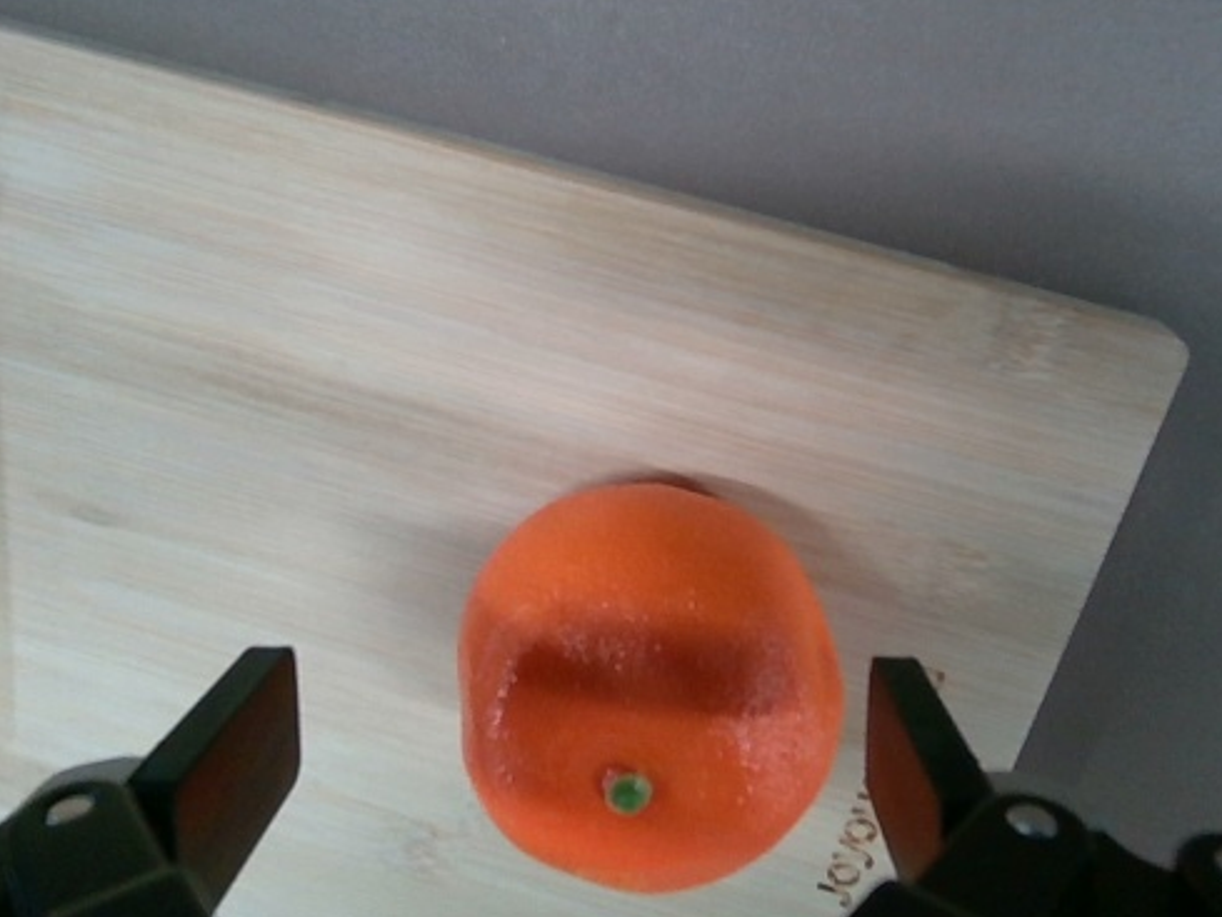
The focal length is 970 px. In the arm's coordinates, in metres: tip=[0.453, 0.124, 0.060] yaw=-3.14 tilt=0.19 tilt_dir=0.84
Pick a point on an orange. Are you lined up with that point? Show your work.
Orange: at (650, 680)
Spot straight below the gripper: (586, 702)
Gap right in the picture ≈ 0.012 m
Gap up in the picture ≈ 0.004 m
Picture right, in the arm's axes = (cos(yaw), sin(yaw)) = (cos(-3.14), sin(-3.14)) = (-1.000, -0.002)
Picture up, in the arm's axes = (-sin(yaw), cos(yaw)) = (0.002, -1.000)
Move = gap right × picture right + gap up × picture up = 0.012 × (-1.000, -0.002) + 0.004 × (0.002, -1.000) = (-0.012, -0.004) m
Goal = tip + move = (0.453, 0.124) + (-0.012, -0.004) = (0.441, 0.120) m
Distance to move = √((-0.012)² + (-0.004)²) = 0.013 m
Lined up (within 0.02 m)? 0.013 < 0.02, so yes
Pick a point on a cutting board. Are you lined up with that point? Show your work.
Cutting board: at (291, 346)
Spot straight below the gripper: (586, 702)
Gap right in the picture ≈ -0.073 m
Gap up in the picture ≈ 0.050 m
Picture right, in the arm's axes = (cos(yaw), sin(yaw)) = (cos(-3.14), sin(-3.14)) = (-1.000, -0.002)
Picture up, in the arm's axes = (-sin(yaw), cos(yaw)) = (0.002, -1.000)
Move = gap right × picture right + gap up × picture up = -0.073 × (-1.000, -0.002) + 0.050 × (0.002, -1.000) = (0.073, -0.050) m
Goal = tip + move = (0.453, 0.124) + (0.073, -0.050) = (0.526, 0.074) m
Distance to move = √(0.073² + (-0.050)²) = 0.088 m
Lined up (within 0.02 m)? 0.088 ≥ 0.02, so no
